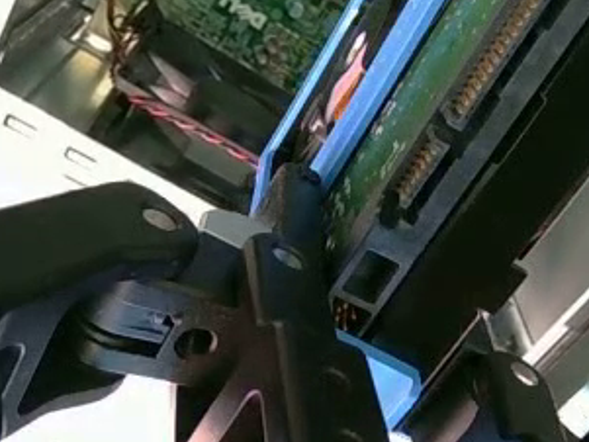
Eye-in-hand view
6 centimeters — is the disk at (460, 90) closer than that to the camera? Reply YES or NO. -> NO.
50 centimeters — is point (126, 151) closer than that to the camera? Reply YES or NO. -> YES.
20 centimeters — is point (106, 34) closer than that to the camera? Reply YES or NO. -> NO.
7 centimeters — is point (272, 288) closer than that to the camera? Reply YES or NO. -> NO.
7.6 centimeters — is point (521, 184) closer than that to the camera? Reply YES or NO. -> NO.
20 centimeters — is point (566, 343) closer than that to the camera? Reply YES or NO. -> NO.
